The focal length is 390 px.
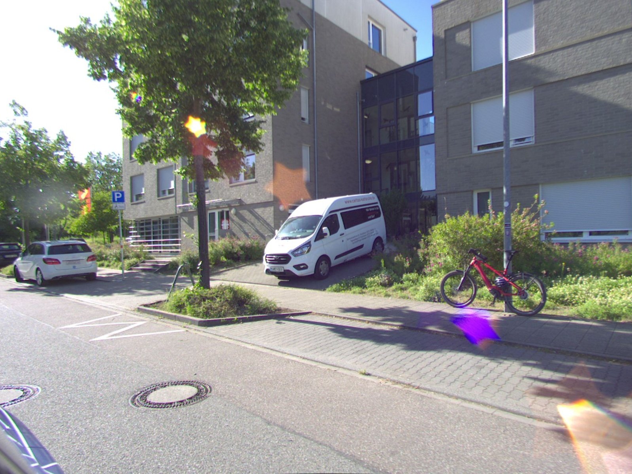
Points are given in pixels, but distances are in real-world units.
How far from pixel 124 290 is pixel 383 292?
26.3 feet

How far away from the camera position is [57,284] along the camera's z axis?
14900 mm

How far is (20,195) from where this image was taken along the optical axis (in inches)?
663

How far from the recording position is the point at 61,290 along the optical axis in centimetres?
1287

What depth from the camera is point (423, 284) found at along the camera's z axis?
33.0ft

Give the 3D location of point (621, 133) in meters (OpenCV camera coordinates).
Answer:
(8.68, -2.85, 10.88)

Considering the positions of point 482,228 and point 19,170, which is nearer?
point 482,228

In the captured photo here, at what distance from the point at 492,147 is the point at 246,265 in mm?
10319

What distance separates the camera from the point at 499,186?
13.1m

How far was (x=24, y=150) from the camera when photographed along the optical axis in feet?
55.7

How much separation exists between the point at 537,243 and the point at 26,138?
20.9 metres

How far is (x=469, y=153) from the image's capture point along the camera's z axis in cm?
1388

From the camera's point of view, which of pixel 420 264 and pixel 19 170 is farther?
pixel 19 170

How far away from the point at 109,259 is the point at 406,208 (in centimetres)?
1597

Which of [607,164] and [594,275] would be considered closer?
[594,275]

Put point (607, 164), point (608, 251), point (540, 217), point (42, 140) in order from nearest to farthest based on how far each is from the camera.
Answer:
point (608, 251), point (607, 164), point (540, 217), point (42, 140)

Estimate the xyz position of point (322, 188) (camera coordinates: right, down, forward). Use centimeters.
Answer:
(33, -244, 2045)

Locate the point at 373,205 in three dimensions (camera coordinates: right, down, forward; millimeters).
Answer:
(2109, -1134, 14433)

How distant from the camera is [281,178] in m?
18.4

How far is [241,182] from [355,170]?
6737mm

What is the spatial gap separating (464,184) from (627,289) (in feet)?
24.1

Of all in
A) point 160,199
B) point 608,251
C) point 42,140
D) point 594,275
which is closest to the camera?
point 594,275

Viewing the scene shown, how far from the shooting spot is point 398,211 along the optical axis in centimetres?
1835
